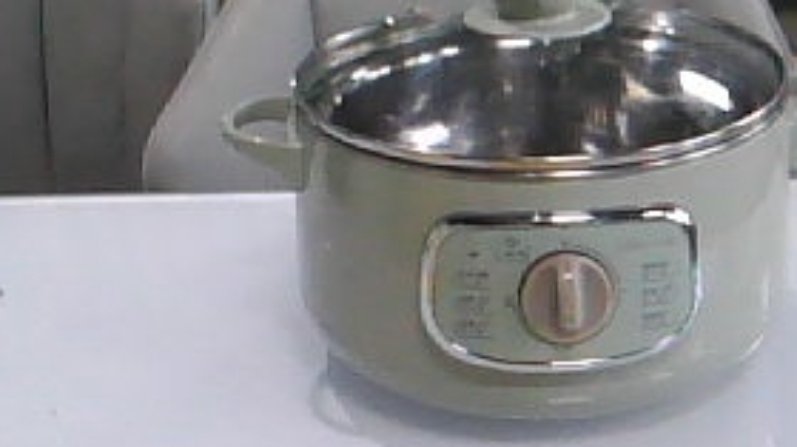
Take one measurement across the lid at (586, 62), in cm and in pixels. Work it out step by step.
True span ≈ 23.7 cm
Edges: (303, 62), (784, 62)
Apparent span = 784 − 303 = 481 px
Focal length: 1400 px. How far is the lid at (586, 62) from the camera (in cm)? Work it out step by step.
Distance = focal length × true span ÷ apparent span = 1400 × 23.7 ÷ 481 = 69.0 cm
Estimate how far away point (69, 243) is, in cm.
85.1
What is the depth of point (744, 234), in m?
0.63
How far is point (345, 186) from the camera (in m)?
0.62
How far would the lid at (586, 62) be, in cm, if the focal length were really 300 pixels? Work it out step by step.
Distance = focal length × true span ÷ apparent span = 300 × 23.7 ÷ 481 = 14.8 cm
